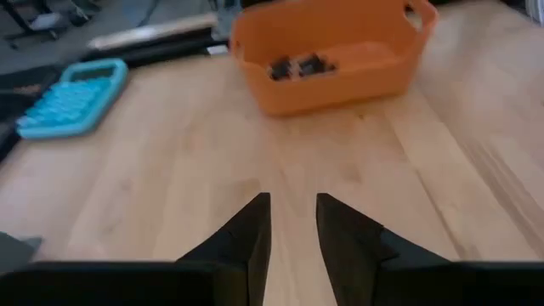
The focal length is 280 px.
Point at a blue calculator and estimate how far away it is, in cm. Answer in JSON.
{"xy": [66, 113], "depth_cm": 36.5}
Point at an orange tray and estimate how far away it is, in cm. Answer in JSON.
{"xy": [358, 32], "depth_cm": 35.9}
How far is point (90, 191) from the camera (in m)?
0.30
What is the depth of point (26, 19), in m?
3.57
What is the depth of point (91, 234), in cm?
25.9
